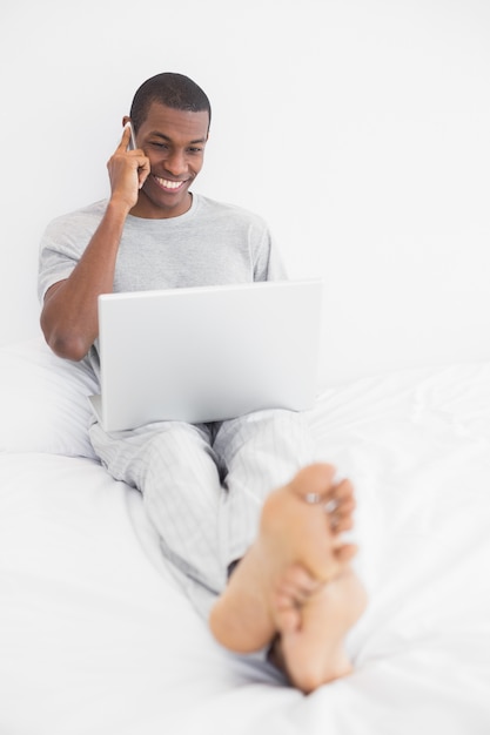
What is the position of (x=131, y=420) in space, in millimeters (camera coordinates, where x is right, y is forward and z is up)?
(-190, 1396, -89)

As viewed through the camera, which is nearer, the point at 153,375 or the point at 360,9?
the point at 153,375

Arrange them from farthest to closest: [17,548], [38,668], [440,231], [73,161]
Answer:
1. [440,231]
2. [73,161]
3. [17,548]
4. [38,668]

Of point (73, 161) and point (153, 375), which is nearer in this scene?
point (153, 375)

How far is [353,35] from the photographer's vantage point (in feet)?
7.20

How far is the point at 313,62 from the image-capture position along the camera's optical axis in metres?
2.17

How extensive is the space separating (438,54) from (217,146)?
686 millimetres

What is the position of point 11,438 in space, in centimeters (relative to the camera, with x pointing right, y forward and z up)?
(-44, 156, -13)

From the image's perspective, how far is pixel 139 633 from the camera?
3.41 feet

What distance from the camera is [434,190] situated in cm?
238

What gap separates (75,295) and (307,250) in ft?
2.98

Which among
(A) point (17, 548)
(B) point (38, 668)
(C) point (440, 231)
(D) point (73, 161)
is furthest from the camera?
(C) point (440, 231)

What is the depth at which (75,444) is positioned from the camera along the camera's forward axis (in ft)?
5.42

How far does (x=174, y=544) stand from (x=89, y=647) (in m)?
0.22

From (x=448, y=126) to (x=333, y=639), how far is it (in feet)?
5.90

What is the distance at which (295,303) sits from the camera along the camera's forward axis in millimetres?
1350

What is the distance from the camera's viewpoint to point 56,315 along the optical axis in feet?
5.09

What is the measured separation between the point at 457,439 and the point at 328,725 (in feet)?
2.91

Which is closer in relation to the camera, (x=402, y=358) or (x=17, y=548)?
(x=17, y=548)

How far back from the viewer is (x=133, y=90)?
6.63 feet

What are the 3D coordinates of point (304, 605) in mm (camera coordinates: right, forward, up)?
(65, 907, -258)

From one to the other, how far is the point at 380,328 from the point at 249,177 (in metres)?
0.60

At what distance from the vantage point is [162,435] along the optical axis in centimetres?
137
